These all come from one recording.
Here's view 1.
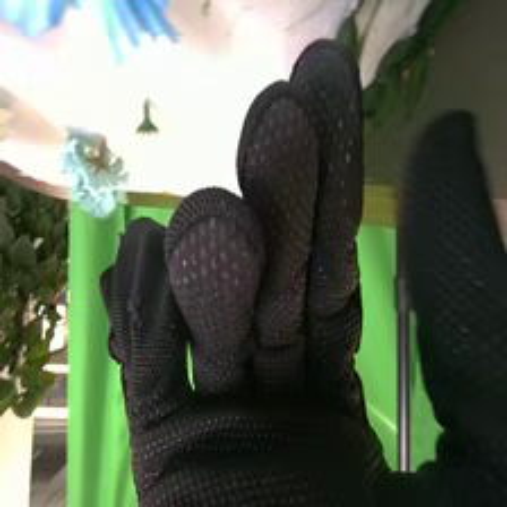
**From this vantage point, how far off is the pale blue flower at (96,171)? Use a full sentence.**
In this image, the depth of the pale blue flower at (96,171) is roughly 17.9 cm.

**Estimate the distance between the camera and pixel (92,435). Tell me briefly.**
From the lens, pixel (92,435) is about 116.3 cm away.

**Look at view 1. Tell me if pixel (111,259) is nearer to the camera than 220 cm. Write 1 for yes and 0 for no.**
1

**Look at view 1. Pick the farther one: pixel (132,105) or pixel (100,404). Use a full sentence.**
Of the pair pixel (132,105) and pixel (100,404), the one farther out is pixel (100,404).

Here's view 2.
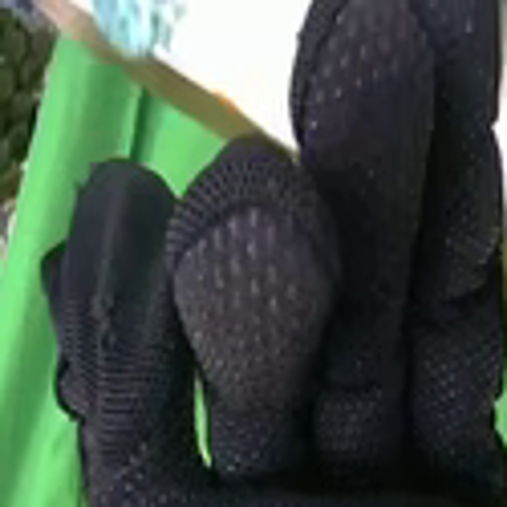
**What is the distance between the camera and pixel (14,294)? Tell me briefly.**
The camera sees pixel (14,294) at a depth of 125.6 cm.

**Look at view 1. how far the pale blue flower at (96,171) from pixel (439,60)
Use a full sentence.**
The straight-line distance between the pale blue flower at (96,171) and pixel (439,60) is 20.6 cm.

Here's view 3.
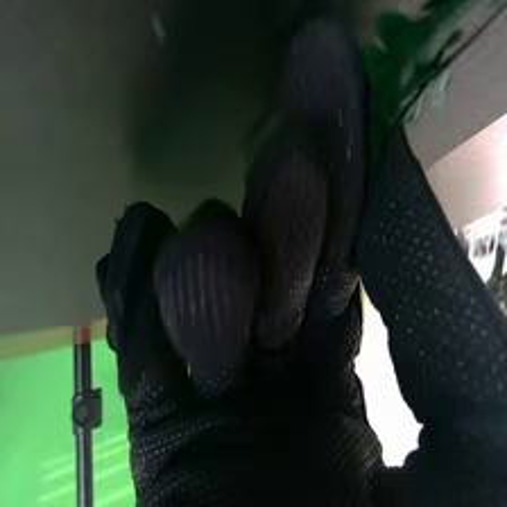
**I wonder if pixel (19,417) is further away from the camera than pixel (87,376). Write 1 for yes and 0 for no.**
1

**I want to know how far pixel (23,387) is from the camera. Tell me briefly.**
Pixel (23,387) appears at a camera distance of 92.8 cm.

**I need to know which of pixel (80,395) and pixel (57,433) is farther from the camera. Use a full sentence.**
Ranking pixel (80,395) and pixel (57,433) by depth, the farther comes out as pixel (57,433).

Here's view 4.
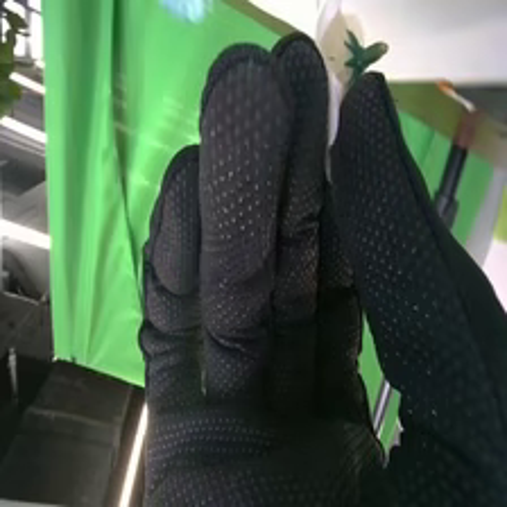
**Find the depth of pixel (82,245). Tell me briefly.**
The distance from the camera to pixel (82,245) is 119.3 cm.

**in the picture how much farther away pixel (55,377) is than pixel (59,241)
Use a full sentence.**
Subtracting the depth of pixel (59,241) from that of pixel (55,377) gives 108.3 cm.

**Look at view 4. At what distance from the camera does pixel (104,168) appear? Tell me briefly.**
In camera coordinates, pixel (104,168) has a depth of 109.2 cm.

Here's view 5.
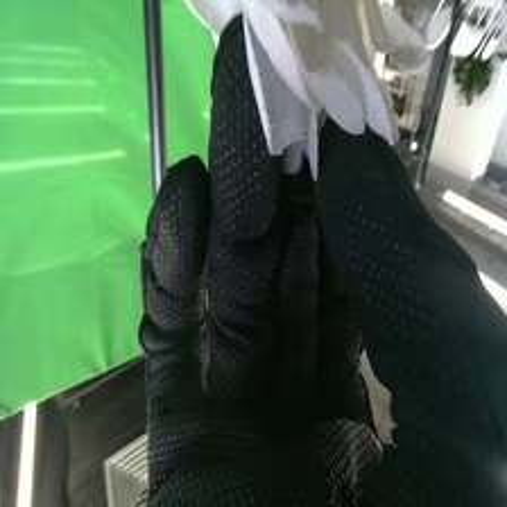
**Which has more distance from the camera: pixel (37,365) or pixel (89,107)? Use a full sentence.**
Measured from the camera, the farther of pixel (89,107) and pixel (37,365) is pixel (37,365).

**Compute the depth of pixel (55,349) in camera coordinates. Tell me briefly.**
The depth at pixel (55,349) is 112.3 cm.

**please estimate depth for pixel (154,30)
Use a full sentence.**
From where the picture was taken, pixel (154,30) is about 29.4 cm away.

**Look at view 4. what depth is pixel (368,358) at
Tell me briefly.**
Looking through the camera, pixel (368,358) is about 136.2 cm away.

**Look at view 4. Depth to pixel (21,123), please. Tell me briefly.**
The camera sees pixel (21,123) at a depth of 347.9 cm.

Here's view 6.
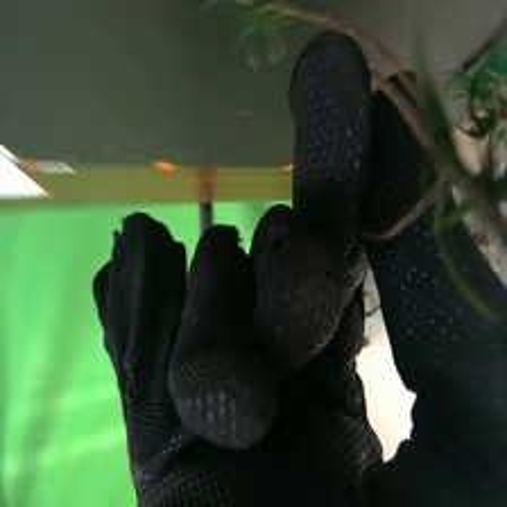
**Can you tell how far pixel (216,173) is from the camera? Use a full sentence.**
From the look of it, pixel (216,173) is 28.9 cm from the camera.

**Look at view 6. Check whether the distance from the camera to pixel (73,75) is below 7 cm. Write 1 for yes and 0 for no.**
0

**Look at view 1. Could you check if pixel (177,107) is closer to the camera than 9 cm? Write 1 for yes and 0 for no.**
0

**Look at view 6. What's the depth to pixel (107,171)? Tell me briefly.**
The image puts pixel (107,171) at a depth of 25.1 cm.

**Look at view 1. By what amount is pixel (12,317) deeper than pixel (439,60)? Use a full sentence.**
How much farther pixel (12,317) is than pixel (439,60) from the camera: 217.5 cm.

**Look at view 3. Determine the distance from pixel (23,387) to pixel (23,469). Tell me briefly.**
The straight-line distance between pixel (23,387) and pixel (23,469) is 15.8 cm.

